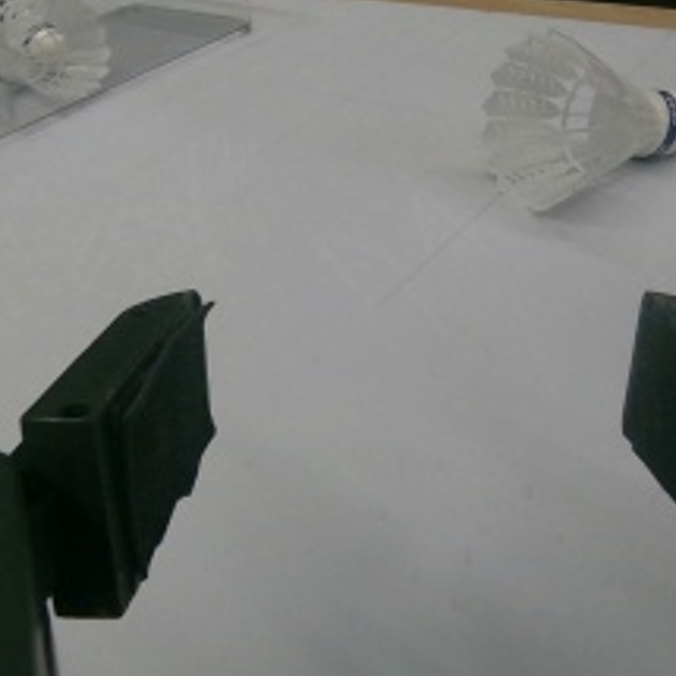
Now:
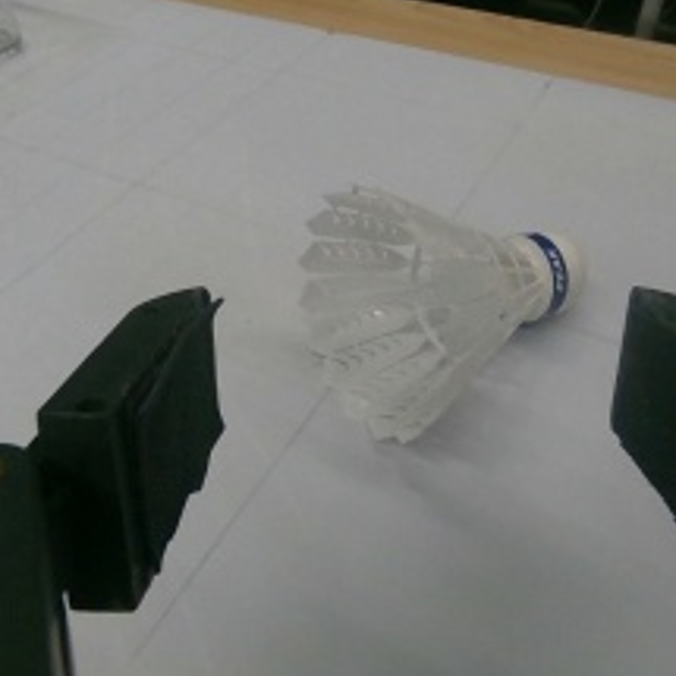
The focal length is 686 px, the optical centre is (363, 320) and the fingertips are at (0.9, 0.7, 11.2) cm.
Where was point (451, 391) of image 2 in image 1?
[587, 193]
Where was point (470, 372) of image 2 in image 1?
[601, 183]
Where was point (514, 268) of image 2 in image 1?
[641, 113]
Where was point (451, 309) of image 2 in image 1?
[589, 145]
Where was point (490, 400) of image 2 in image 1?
[619, 199]
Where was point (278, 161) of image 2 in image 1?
[453, 82]
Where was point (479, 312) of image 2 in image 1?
[610, 144]
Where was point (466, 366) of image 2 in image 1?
[598, 178]
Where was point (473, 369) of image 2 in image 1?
[603, 181]
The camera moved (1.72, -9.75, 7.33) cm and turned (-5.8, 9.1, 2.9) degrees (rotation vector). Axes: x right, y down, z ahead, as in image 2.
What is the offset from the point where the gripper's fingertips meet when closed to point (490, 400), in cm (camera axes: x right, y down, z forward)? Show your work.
Match in image 1: (619, 199)
Lens distortion: small
Corrected for the turn = (619, 199) rotated by (5.8, -9.1, -2.9) degrees = (497, 123)
Disparity in y = 123 − 400 = -277 px
Pixels from centre = 123 − 320 = -197 px
Depth = (focal length × move down − pixels from centre × move ahead) ÷ disparity = (686 × (-9.75) − (-197) × 7.33) ÷ (-277) = (-6688.5 − (-1444.01)) ÷ (-277) = -5244.49 ÷ (-277) = 18.9 cm
Right of the camera = (x − centre x) × depth ÷ focal length = (490 − 363) × 18.9 ÷ 686 = 3.5 cm
Down from the camera = (y − centre y) × depth ÷ focal length = (400 − 320) × 18.9 ÷ 686 = 2.2 cm
From the fingertips = (right, down, depth) − fingertips = (3.5, 2.2, 18.9) − (0.9, 0.7, 11.2) = (2.6, 1.5, 7.7) cm
Between the fingers? no
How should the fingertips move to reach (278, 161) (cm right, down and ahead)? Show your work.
Match in image 1: (453, 82)
Lens distortion: small
Corrected for the turn = (453, 82) rotated by (5.8, -9.1, -2.9) degrees = (331, 1)
Disparity in y = 1 − 161 = -160 px
Pixels from centre = 1 − 320 = -319 px
Depth = (focal length × move down − pixels from centre × move ahead) ÷ disparity = (686 × (-9.75) − (-319) × 7.33) ÷ (-160) = (-6688.5 − (-2338.27)) ÷ (-160) = -4350.23 ÷ (-160) = 27.2 cm
Right of the camera = (x − centre x) × depth ÷ focal length = (278 − 363) × 27.2 ÷ 686 = -3.4 cm
Down from the camera = (y − centre y) × depth ÷ focal length = (161 − 320) × 27.2 ÷ 686 = -6.3 cm
From the fingertips = (right, down, depth) − fingertips = (-3.4, -6.3, 27.2) − (0.9, 0.7, 11.2) = (-4.3, -7.0, 16.0) cm
Between the fingers? no
